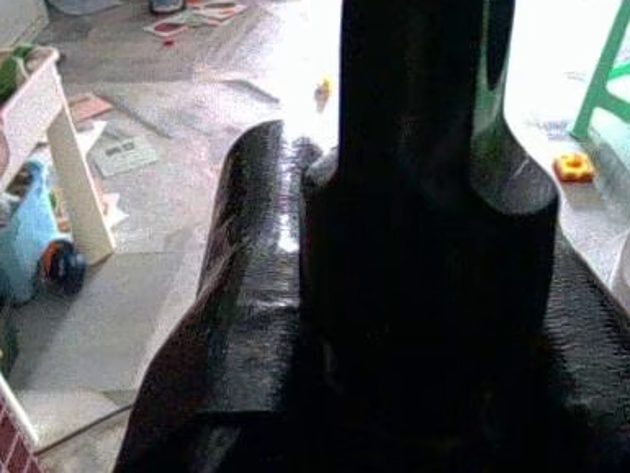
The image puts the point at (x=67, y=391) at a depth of 104.4 centimeters.
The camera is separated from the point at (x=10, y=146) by 90.4 centimeters.
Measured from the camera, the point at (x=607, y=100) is 139.4 centimeters away.
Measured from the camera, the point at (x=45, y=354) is 110.3 centimeters away.
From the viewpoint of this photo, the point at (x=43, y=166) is 120.0 centimeters away.
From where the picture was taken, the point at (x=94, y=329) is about 113.5 centimeters away.
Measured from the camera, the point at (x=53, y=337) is 112.5 centimeters away.
